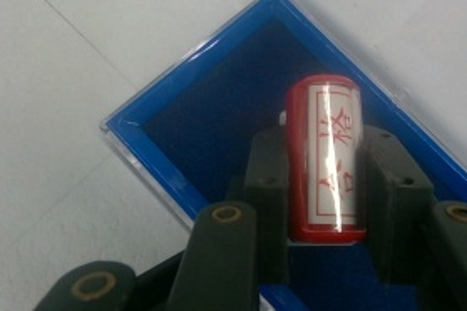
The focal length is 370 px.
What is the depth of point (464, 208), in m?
0.072
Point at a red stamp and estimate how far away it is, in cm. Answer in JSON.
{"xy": [325, 156], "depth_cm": 9.2}
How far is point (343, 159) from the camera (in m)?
0.093
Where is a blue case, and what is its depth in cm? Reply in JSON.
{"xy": [186, 144], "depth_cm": 12.8}
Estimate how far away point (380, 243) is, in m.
0.079
